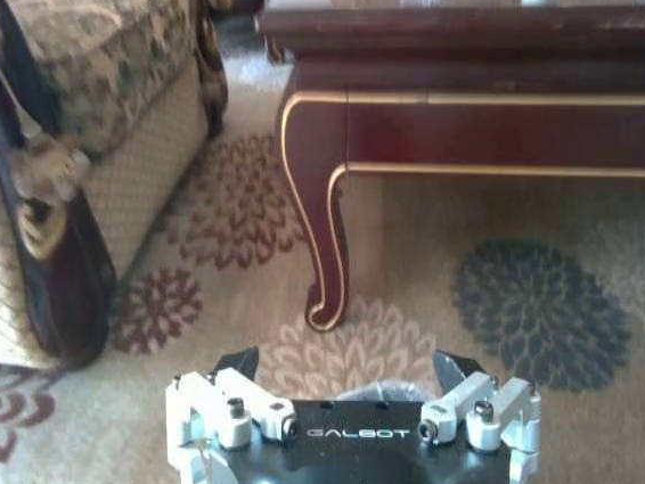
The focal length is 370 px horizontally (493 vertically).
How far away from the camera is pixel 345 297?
809 millimetres

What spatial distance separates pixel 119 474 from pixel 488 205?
104.4cm

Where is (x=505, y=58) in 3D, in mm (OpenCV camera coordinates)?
(261, -197, 520)

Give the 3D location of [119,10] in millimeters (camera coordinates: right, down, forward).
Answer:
(-453, -387, 818)

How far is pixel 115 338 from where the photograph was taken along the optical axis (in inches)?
33.90

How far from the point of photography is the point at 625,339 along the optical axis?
78.7 cm

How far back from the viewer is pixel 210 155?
4.469 ft

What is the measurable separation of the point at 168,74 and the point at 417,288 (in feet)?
2.49

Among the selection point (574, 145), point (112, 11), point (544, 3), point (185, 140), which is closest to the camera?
point (544, 3)

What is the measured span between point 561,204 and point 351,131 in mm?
809

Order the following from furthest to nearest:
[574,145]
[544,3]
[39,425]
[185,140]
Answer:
[185,140], [39,425], [574,145], [544,3]

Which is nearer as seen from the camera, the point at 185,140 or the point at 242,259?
the point at 242,259

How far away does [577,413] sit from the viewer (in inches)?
27.26

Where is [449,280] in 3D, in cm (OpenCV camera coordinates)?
(31.9, 7.2, 92.6)

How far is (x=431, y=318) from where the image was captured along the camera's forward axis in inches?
33.70

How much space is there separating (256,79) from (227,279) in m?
0.99

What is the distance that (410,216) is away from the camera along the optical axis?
1.09m

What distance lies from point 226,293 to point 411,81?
0.61 meters

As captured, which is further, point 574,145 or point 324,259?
point 324,259

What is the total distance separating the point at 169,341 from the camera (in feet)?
2.80

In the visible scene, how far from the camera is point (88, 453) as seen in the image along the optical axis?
27.20 inches

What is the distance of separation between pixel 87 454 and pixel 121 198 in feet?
1.34

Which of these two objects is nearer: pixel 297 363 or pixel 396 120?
pixel 396 120
